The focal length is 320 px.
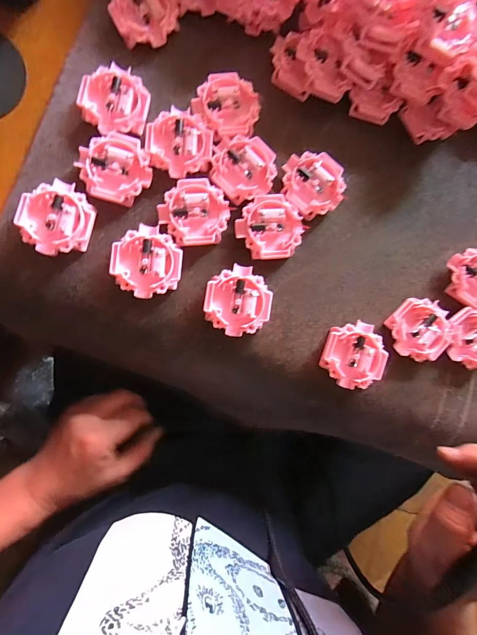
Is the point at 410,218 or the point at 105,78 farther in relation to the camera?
the point at 410,218

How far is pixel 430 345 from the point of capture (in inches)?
10.62

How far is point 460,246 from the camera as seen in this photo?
0.293 m

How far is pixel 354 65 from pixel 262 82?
0.077 metres

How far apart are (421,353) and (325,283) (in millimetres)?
100

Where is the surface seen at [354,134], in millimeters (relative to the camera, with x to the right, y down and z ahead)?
(106, -167, 288)

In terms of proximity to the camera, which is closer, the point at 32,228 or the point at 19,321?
the point at 32,228

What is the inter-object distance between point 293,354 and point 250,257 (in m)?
0.090

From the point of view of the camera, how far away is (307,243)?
0.276 meters

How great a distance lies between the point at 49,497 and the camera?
27.7cm

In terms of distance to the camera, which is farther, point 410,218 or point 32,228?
point 410,218

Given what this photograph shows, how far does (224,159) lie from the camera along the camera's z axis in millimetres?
257

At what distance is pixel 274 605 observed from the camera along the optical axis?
0.227 meters

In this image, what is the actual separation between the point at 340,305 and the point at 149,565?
0.791 ft

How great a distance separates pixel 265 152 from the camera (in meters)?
0.261

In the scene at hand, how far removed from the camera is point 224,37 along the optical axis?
0.280 m

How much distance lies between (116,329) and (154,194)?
115 mm

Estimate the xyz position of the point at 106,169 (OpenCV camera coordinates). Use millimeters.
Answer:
(-102, -115, 245)

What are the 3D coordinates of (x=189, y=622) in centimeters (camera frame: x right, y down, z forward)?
(-2.9, 18.0, 18.6)

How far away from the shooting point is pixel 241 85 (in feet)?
0.863

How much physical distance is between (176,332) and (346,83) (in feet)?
0.843
